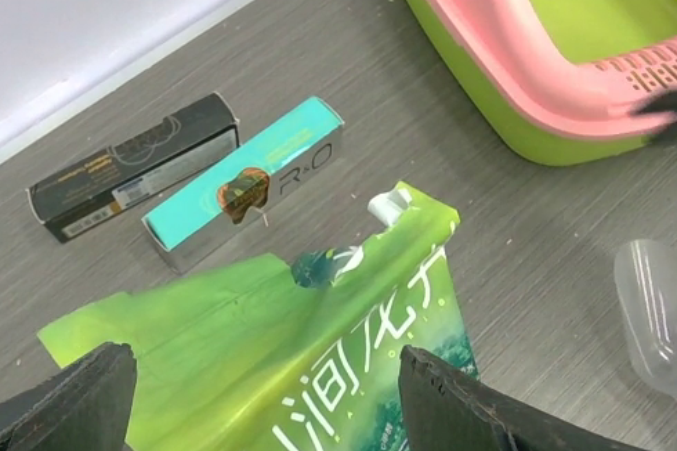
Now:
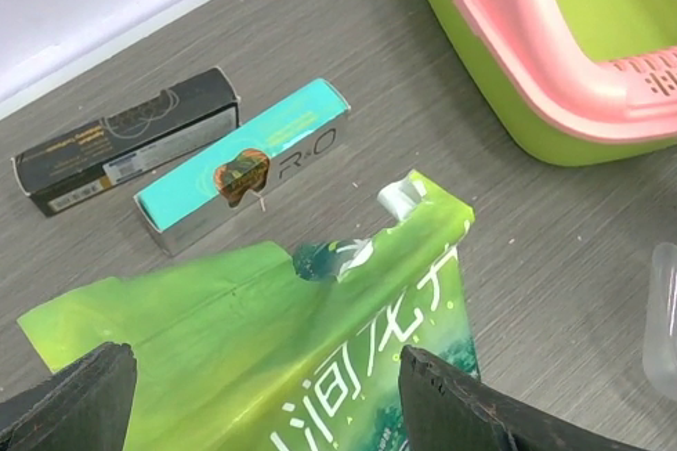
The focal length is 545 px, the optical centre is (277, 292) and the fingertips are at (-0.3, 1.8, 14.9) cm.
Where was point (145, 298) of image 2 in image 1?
[153, 309]
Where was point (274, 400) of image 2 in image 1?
[273, 395]
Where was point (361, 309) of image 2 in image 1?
[354, 308]
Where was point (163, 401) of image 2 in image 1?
[172, 401]
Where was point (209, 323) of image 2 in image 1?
[214, 330]
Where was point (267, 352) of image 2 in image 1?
[267, 352]
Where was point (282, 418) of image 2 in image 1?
[283, 412]
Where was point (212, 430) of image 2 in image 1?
[216, 425]
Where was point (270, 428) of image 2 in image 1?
[271, 421]
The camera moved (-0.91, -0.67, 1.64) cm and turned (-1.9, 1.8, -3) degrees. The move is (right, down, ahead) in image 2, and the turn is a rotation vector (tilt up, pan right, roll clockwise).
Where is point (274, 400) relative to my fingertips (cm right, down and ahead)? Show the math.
Same point in image 1: (273, 395)
Lens distortion: small
Without the rotation = (273, 395) rotated by (1.9, -1.8, 3) degrees = (251, 376)
Disparity in y = 376 − 400 = -24 px
Pixels from centre = 376 − 292 = 84 px
Depth = (focal length × move down − pixels from centre × move ahead) ÷ disparity = (545 × (-0.67) − 84 × 1.64) ÷ (-24) = (-365.15 − 137.76) ÷ (-24) = -502.91 ÷ (-24) = 21.0 cm
Right of the camera = (x − centre x) × depth ÷ focal length = (274 − 277) × 21.0 ÷ 545 = -0.1 cm
Down from the camera = (y − centre y) × depth ÷ focal length = (400 − 292) × 21.0 ÷ 545 = 4.2 cm
From the fingertips = (right, down, depth) − fingertips = (-0.1, 4.2, 21.0) − (-0.3, 1.8, 14.9) = (0.2, 2.4, 6.1) cm
Is that point where the fingertips would close? no
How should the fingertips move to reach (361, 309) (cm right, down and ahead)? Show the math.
Same point in image 1: (354, 308)
Lens distortion: small
Without the rotation = (354, 308) rotated by (1.9, -1.8, 3) degrees = (336, 293)
Disparity in x = 336 − 361 = -25 px
Pixels from centre = 336 − 277 = 59 px
Depth = (focal length × move right − pixels from centre × move ahead) ÷ disparity = (545 × (-0.91) − 59 × 1.64) ÷ (-25) = (-495.95 − 96.76) ÷ (-25) = -592.71 ÷ (-25) = 23.7 cm
Right of the camera = (x − centre x) × depth ÷ focal length = (361 − 277) × 23.7 ÷ 545 = 3.7 cm
Down from the camera = (y − centre y) × depth ÷ focal length = (309 − 292) × 23.7 ÷ 545 = 0.7 cm
From the fingertips = (right, down, depth) − fingertips = (3.7, 0.7, 23.7) − (-0.3, 1.8, 14.9) = (4.0, -1.1, 8.8) cm
Is that point where the fingertips would close? no
